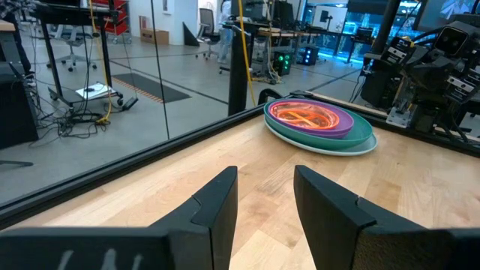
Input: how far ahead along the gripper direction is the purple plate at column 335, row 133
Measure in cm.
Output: 37.1
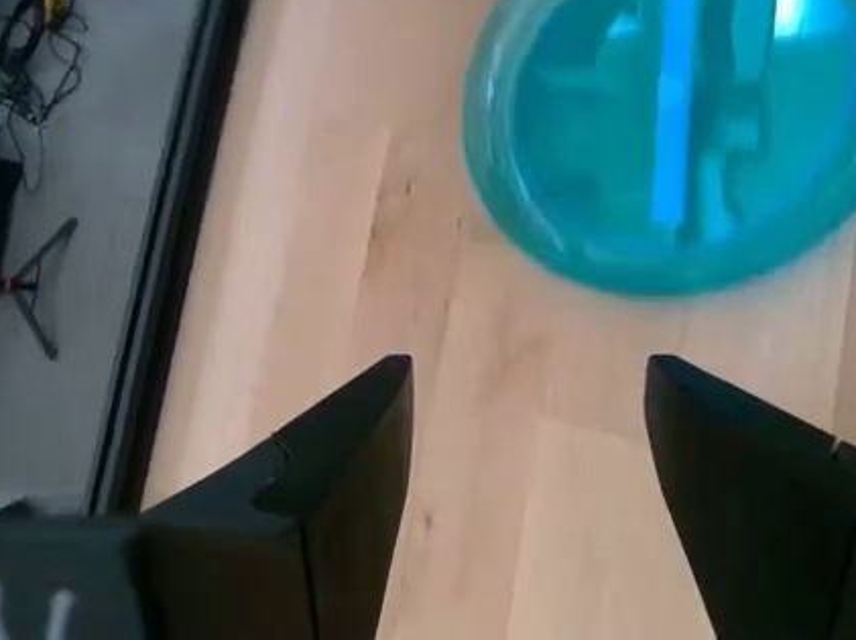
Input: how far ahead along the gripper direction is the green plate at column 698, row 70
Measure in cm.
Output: 15.2
